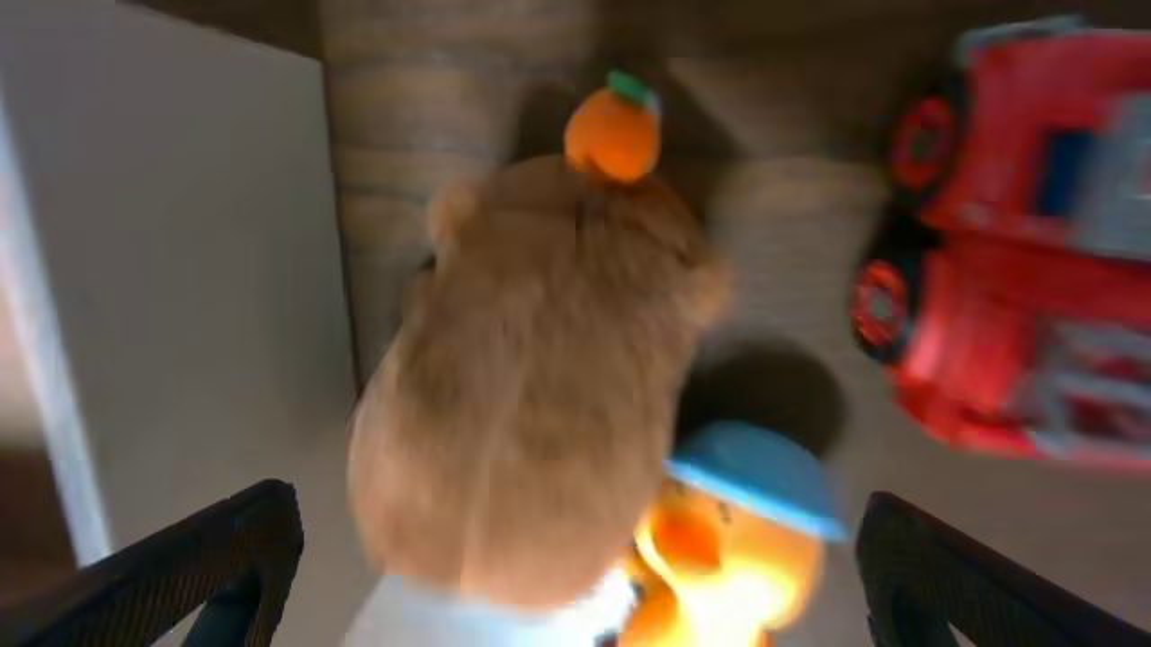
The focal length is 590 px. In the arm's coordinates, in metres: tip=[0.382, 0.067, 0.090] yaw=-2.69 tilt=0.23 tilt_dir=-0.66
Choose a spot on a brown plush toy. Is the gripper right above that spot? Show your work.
Brown plush toy: at (538, 376)
Spot straight below the gripper: (581, 471)
Gap right in the image: about -0.009 m
Gap up in the image: about 0.019 m
Image right, in the arm's axes = (cos(yaw), sin(yaw)) = (cos(-2.69), sin(-2.69)) = (-0.900, -0.436)
Image up, in the arm's axes = (-sin(yaw), cos(yaw)) = (0.436, -0.900)
Move = gap right * image right + gap up * image up = -0.009 * (-0.900, -0.436) + 0.019 * (0.436, -0.900) = (0.016, -0.013) m
Goal = tip + move = (0.382, 0.067) + (0.016, -0.013) = (0.398, 0.054) m
Distance to move = sqrt(0.016^2 + (-0.013)^2) = 0.021 m
Lined up (within 0.02 m)? 0.021 >= 0.02, so no
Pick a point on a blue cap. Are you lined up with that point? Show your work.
Blue cap: at (758, 471)
Spot straight below the gripper: (581, 471)
Gap right in the image: about 0.044 m
Gap up in the image: about -0.018 m
Image right, in the arm's axes = (cos(yaw), sin(yaw)) = (cos(-2.69), sin(-2.69)) = (-0.900, -0.436)
Image up, in the arm's axes = (-sin(yaw), cos(yaw)) = (0.436, -0.900)
Move = gap right * image right + gap up * image up = 0.044 * (-0.900, -0.436) + (-0.018) * (0.436, -0.900) = (-0.047, -0.003) m
Goal = tip + move = (0.382, 0.067) + (-0.047, -0.003) = (0.335, 0.064) m
Distance to move = sqrt((-0.047)^2 + (-0.003)^2) = 0.047 m
Lined up (within 0.02 m)? 0.047 >= 0.02, so no
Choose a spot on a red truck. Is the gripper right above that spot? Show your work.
Red truck: at (1026, 308)
Spot straight below the gripper: (581, 471)
Gap right in the image: about 0.090 m
Gap up in the image: about 0.032 m
Image right, in the arm's axes = (cos(yaw), sin(yaw)) = (cos(-2.69), sin(-2.69)) = (-0.900, -0.436)
Image up, in the arm's axes = (-sin(yaw), cos(yaw)) = (0.436, -0.900)
Move = gap right * image right + gap up * image up = 0.090 * (-0.900, -0.436) + 0.032 * (0.436, -0.900) = (-0.067, -0.068) m
Goal = tip + move = (0.382, 0.067) + (-0.067, -0.068) = (0.315, -0.001) m
Distance to move = sqrt((-0.067)^2 + (-0.068)^2) = 0.095 m
Lined up (within 0.02 m)? 0.095 >= 0.02, so no
